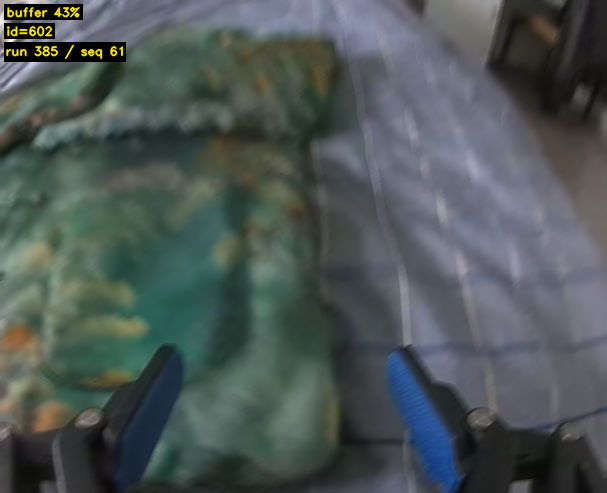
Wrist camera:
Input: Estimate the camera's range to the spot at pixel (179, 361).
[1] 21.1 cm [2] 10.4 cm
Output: [2] 10.4 cm
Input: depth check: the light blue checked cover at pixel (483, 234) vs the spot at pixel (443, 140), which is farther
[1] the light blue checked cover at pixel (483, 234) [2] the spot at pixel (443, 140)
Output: [2] the spot at pixel (443, 140)
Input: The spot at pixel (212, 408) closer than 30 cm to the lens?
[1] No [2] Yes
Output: [2] Yes
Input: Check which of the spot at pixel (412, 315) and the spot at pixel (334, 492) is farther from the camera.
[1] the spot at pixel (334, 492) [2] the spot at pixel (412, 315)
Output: [2] the spot at pixel (412, 315)
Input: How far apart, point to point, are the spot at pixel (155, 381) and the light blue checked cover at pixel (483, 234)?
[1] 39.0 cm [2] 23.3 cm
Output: [2] 23.3 cm
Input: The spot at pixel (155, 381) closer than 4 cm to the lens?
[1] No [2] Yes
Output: [1] No
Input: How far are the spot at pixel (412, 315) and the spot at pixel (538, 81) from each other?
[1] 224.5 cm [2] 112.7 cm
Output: [1] 224.5 cm
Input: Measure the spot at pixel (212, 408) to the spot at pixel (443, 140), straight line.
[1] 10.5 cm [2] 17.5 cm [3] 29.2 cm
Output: [3] 29.2 cm
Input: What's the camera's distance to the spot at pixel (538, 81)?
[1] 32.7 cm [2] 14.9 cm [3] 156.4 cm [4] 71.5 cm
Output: [3] 156.4 cm
